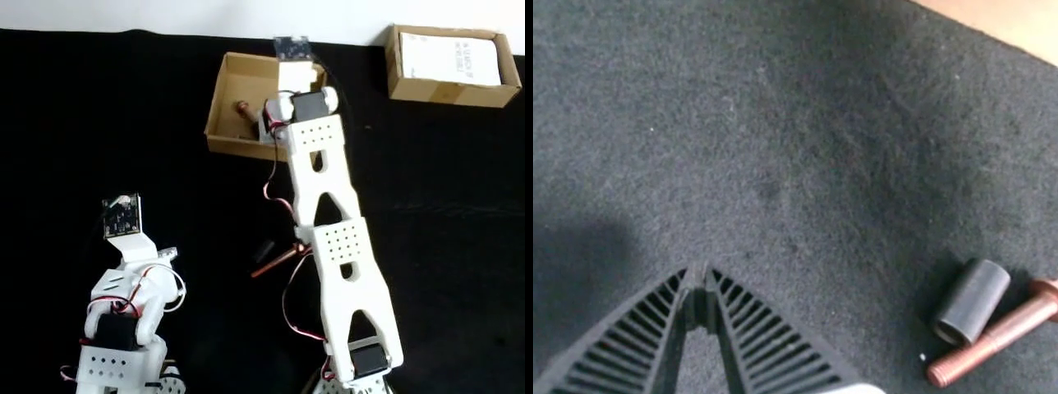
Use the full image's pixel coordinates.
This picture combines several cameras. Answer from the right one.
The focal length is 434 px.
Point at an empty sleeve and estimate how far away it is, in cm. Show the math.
Location: (970, 303)
Edges: (947, 342), (994, 263)
Size in the image = sqrt((994 - 947)^2 + (342 - 263)^2) = 92 px
Real size ≈ 3.6 cm
Depth = focal length * real size / size in the image = 434 * 3.6 / 92 = 17.0 cm
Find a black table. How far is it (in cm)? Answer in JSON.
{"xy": [638, 105], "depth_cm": 15.7}
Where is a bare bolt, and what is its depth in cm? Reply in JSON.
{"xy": [992, 334], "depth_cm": 16.8}
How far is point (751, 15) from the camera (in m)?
0.18
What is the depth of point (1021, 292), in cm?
18.0
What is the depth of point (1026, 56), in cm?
21.1
